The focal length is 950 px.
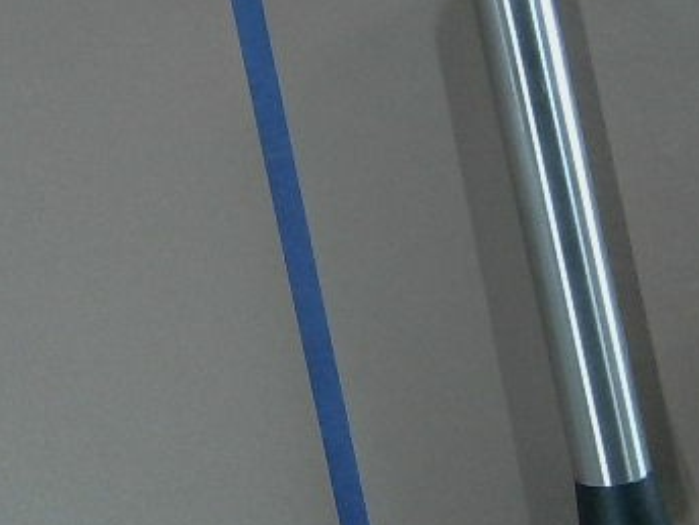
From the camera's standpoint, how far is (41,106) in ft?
0.995

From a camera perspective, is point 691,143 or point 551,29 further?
point 691,143

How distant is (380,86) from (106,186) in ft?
0.314

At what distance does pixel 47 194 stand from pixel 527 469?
0.184 meters

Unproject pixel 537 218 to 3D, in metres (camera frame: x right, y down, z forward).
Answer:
(0.059, -0.014, 0.299)

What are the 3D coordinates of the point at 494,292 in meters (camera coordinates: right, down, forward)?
(0.048, 0.010, 0.317)

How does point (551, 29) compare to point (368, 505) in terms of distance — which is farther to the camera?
point (368, 505)

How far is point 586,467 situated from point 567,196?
0.087 meters

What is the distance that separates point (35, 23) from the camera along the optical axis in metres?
0.301

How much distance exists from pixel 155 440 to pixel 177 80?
120 millimetres

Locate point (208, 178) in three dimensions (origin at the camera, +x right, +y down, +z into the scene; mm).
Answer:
(-46, -28, 308)

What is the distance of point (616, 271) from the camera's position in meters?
0.318

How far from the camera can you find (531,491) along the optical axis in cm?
32.4

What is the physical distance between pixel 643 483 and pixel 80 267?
195mm

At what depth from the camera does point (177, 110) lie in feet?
1.003

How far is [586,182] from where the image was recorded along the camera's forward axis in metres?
0.300

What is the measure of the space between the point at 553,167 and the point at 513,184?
0.049ft

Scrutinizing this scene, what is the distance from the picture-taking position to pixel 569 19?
12.19 inches

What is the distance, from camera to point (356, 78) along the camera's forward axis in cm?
30.8

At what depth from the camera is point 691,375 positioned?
12.71 inches
